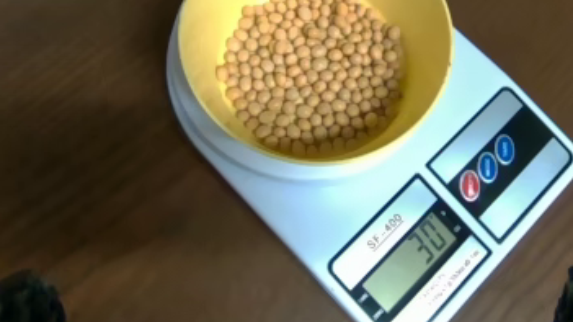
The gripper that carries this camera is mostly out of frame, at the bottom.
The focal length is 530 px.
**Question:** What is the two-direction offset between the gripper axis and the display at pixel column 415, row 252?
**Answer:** 5.2 cm right and 10.5 cm down.

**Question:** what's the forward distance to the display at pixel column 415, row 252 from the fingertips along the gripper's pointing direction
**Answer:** Approx. 13.9 cm.

